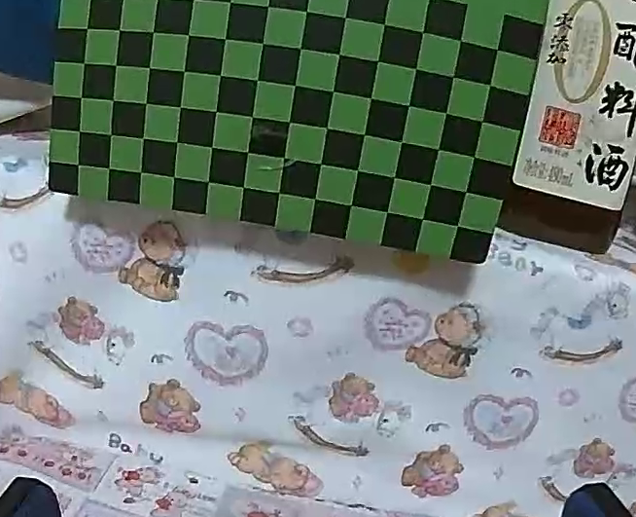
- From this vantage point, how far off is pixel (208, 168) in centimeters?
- approximately 21.6 cm
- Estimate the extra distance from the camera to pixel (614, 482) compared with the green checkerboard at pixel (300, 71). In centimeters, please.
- approximately 7.6 cm
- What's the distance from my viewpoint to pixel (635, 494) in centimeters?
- approximately 27.8 cm
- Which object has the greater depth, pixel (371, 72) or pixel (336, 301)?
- pixel (336, 301)
